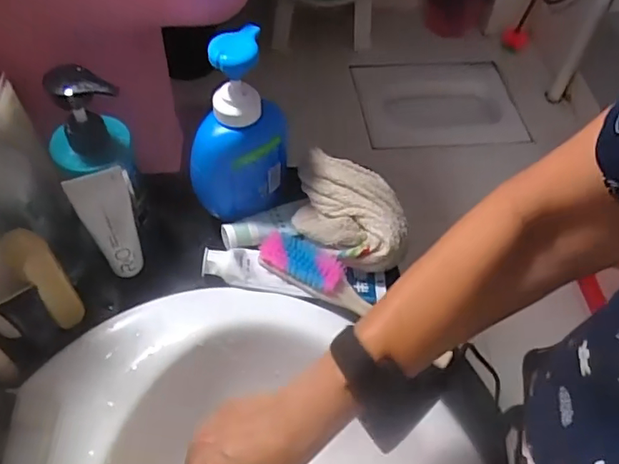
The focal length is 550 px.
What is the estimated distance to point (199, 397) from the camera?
552mm

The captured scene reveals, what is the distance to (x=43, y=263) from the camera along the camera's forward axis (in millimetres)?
471

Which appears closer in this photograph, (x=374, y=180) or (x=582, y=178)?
(x=582, y=178)

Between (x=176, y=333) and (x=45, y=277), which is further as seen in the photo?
(x=176, y=333)

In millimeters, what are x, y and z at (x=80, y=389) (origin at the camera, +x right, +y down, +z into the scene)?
(-212, 146, 510)

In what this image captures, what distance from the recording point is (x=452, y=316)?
34.8cm

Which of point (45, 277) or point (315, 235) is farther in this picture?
point (315, 235)

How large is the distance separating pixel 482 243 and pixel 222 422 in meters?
0.235

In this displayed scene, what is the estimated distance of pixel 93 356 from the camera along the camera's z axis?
53.2 cm

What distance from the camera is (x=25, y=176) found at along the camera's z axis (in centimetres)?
49.3

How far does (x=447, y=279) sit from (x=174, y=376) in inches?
12.16

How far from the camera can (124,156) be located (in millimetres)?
523

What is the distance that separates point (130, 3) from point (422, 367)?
1.271 ft

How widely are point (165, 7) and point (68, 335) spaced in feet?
1.084

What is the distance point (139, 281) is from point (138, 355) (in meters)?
0.086

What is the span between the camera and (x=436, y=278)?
353 millimetres

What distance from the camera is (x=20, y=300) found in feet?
1.551

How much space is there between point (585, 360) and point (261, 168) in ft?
1.242

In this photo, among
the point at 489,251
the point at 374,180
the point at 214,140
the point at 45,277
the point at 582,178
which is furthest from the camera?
the point at 374,180

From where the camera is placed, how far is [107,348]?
0.540m

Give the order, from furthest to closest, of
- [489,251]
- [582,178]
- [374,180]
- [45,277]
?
[374,180]
[45,277]
[489,251]
[582,178]

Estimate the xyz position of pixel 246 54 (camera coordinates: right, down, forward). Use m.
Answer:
(-0.055, -0.155, 0.483)

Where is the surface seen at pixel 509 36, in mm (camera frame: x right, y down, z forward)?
(871, -852, 2407)
